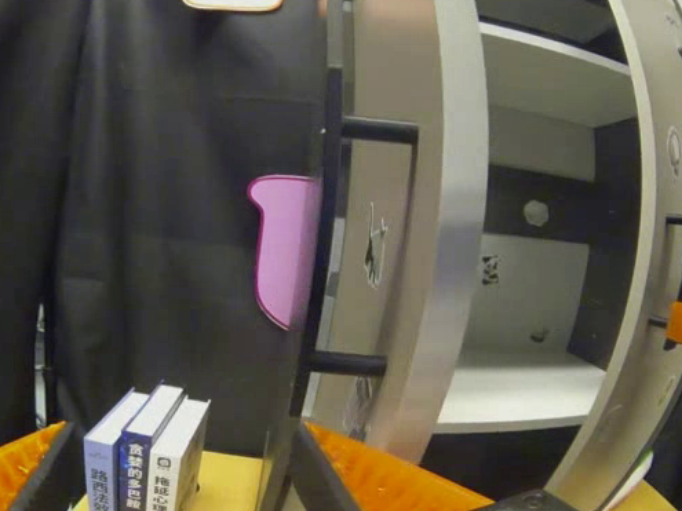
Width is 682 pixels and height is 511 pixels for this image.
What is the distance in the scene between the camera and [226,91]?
641 mm

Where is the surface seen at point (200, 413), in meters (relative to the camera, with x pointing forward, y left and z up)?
(0.510, 0.166, -0.233)

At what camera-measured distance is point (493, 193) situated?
2.184 feet

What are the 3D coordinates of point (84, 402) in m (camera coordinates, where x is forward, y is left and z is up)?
(0.621, 0.415, -0.299)

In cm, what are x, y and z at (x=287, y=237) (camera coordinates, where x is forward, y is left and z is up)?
(67.6, 8.2, 3.1)

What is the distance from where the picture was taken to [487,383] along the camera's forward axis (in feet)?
1.75

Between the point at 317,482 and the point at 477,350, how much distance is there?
62.0cm

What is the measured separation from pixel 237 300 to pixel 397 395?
22.97 inches

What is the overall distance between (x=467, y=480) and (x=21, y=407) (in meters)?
0.68

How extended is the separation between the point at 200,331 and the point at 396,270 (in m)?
0.59

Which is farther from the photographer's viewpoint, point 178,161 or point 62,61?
point 178,161

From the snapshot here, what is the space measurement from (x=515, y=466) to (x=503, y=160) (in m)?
0.52

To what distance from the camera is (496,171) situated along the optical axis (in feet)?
2.17

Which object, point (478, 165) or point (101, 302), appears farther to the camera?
point (101, 302)

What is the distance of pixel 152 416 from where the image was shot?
0.44 metres

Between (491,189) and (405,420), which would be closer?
(405,420)

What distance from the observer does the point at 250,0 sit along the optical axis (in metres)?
0.61

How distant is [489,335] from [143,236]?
591 millimetres

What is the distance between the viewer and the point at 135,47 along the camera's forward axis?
1.950 ft

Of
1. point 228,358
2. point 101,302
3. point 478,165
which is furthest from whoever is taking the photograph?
point 228,358

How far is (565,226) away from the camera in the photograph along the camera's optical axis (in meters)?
0.68

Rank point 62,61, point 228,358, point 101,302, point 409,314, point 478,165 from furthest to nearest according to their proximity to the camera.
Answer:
point 228,358, point 101,302, point 62,61, point 409,314, point 478,165

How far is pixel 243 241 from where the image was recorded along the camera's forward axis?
67.9cm
